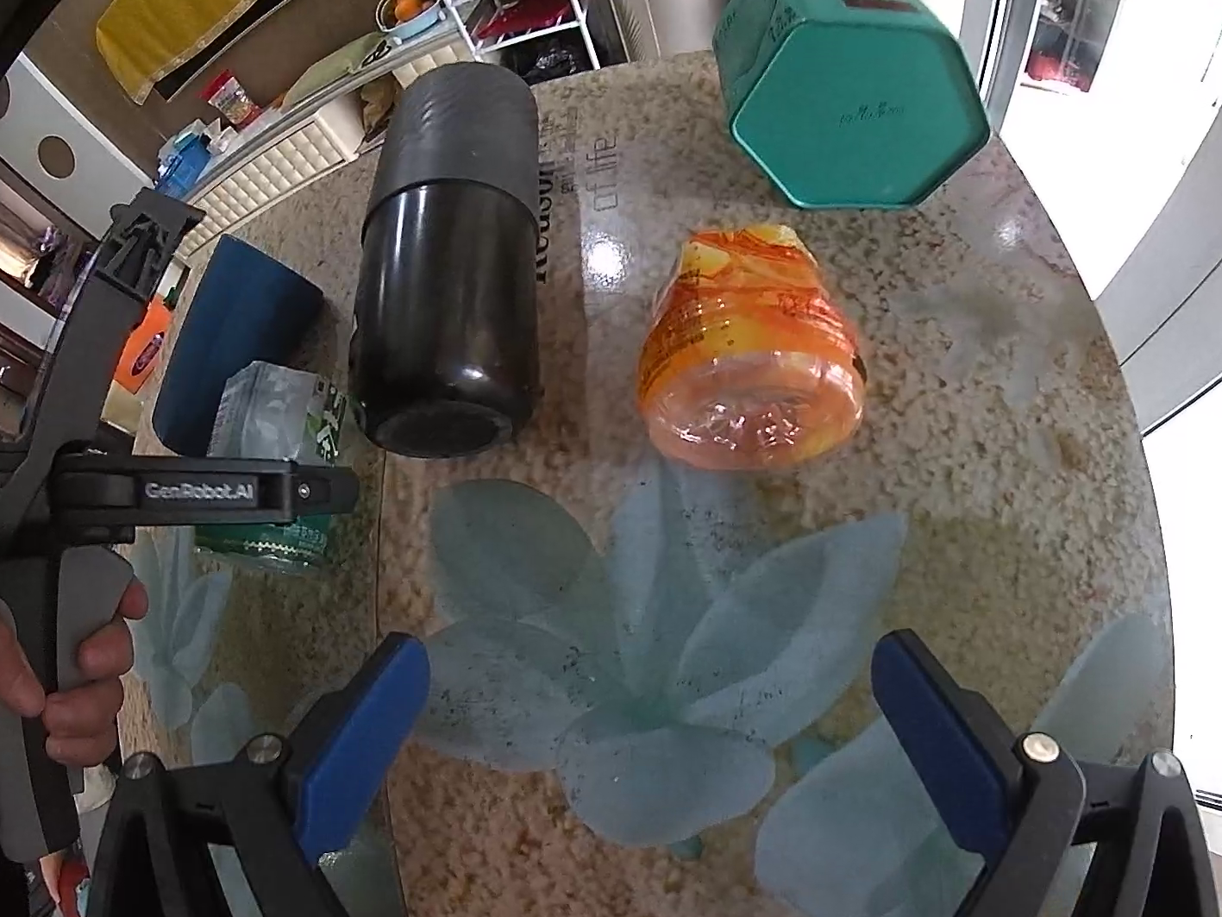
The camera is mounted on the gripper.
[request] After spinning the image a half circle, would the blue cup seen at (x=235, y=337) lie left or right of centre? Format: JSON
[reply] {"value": "right"}
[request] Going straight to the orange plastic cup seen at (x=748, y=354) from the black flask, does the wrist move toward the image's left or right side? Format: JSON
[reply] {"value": "right"}
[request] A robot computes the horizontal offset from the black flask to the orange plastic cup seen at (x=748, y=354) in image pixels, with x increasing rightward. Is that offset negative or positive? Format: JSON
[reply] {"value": "positive"}
